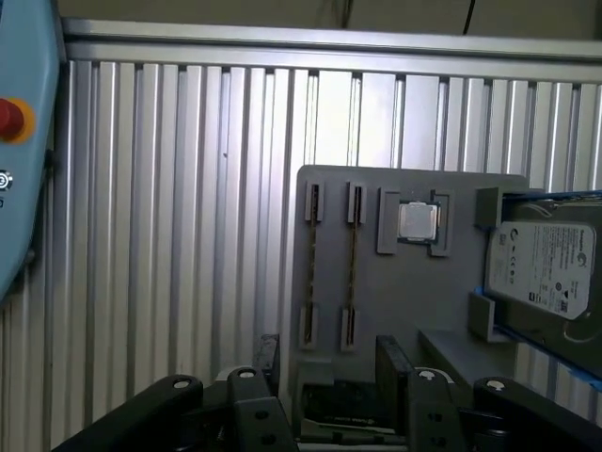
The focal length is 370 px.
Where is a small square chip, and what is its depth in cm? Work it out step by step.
Position in the image: (419, 217)
Endpoints: (417, 242), (419, 201)
Size in the image = √((419 − 417)² + (242 − 201)²) = 41 px
Real size ≈ 3.5 cm
Depth = focal length × real size ÷ size in the image = 370 × 3.5 ÷ 41 = 31.6 cm
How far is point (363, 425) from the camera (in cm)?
26.7
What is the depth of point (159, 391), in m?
0.10
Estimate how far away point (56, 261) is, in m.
0.34
